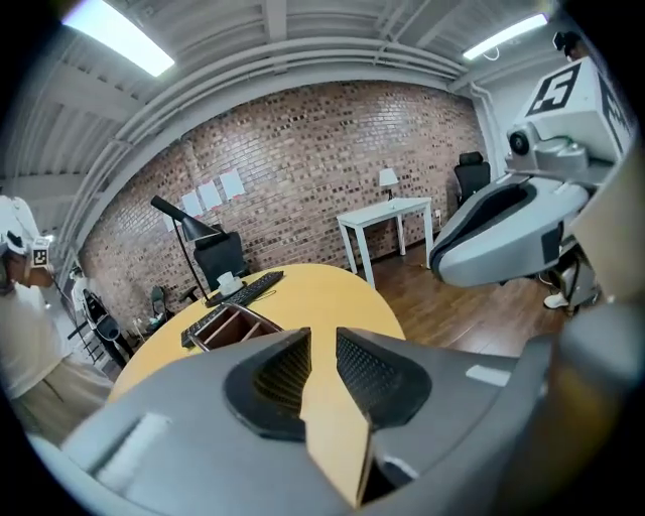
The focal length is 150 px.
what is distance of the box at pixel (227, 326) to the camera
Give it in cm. 23
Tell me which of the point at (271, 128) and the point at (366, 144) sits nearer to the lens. point at (271, 128)
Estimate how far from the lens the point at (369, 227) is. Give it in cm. 185
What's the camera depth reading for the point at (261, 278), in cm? 62
